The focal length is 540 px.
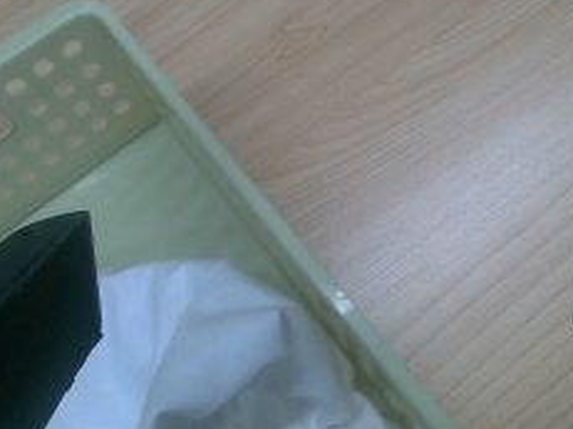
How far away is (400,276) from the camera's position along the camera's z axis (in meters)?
0.247

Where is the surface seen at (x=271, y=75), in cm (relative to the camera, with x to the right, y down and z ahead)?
(-0.8, -7.7, 29.6)

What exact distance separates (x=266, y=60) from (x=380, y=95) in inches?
2.68

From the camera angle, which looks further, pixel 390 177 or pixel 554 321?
pixel 390 177

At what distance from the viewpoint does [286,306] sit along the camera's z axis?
0.757 feet

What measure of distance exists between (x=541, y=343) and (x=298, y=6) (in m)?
0.218

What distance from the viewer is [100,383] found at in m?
0.247

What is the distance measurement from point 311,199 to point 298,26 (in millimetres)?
107

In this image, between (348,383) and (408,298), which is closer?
(348,383)

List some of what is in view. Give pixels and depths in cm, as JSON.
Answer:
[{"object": "crumpled white cloth", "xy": [212, 398], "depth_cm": 22.5}, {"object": "green basket", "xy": [249, 194], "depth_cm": 17.9}]

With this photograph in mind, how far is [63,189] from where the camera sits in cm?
29.1

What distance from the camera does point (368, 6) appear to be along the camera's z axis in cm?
30.1

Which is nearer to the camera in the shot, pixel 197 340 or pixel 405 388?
pixel 405 388

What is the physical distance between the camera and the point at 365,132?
27.4cm

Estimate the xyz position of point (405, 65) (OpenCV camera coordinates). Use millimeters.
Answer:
(63, -79, 283)

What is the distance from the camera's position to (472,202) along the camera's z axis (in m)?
0.253

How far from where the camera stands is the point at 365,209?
0.854 feet

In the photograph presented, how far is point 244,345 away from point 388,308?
0.067 meters
